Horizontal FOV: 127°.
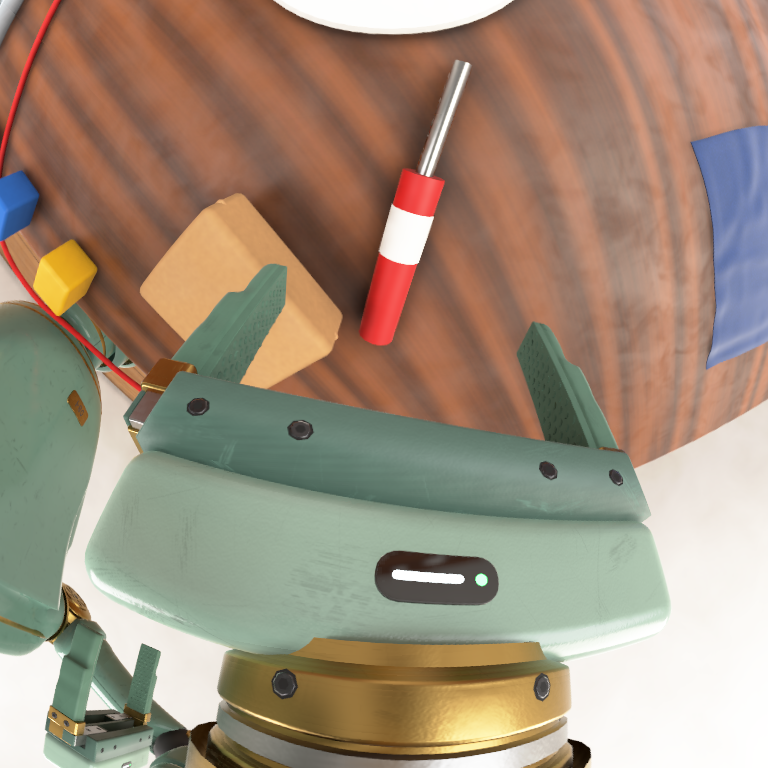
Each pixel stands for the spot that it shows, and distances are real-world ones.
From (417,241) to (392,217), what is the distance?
2.3cm

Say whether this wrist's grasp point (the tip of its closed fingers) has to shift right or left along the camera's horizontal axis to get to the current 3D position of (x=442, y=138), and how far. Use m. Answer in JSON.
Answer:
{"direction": "right", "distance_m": 0.024}

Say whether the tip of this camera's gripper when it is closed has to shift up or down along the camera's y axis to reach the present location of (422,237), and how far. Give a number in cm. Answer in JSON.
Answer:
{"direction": "up", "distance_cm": 6.2}

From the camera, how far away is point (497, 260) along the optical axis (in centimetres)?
23.9

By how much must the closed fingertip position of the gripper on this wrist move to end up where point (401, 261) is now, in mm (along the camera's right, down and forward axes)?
(0, -48, 70)

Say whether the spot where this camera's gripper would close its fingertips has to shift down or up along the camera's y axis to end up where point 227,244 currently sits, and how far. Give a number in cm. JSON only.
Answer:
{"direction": "up", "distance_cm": 4.5}

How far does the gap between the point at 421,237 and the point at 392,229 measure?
0.064 ft

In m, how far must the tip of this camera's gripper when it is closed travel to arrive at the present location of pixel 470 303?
0.134

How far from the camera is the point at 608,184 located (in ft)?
0.607

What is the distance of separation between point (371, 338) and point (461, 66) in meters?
0.202

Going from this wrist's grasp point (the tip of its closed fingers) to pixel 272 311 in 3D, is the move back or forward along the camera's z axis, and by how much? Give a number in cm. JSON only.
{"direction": "back", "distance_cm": 1.9}

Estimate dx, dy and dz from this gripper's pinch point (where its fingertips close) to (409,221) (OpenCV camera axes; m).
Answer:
(0.004, -0.069, 0.051)

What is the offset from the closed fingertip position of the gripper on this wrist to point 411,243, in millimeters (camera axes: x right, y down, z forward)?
(6, -58, 61)

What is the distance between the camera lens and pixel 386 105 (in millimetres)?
171

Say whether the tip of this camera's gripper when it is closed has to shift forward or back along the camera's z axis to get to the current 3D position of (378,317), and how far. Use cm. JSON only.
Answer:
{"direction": "forward", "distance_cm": 10.1}

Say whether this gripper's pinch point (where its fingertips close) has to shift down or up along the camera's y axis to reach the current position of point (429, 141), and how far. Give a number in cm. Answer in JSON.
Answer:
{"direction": "up", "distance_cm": 11.4}

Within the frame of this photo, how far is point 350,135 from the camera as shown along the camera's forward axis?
0.186m

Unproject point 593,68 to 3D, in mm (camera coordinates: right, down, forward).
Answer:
(139, -210, 130)

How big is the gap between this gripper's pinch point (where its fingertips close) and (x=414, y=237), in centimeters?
8.5

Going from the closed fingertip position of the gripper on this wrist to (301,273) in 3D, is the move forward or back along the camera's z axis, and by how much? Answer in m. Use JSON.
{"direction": "forward", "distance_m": 0.069}
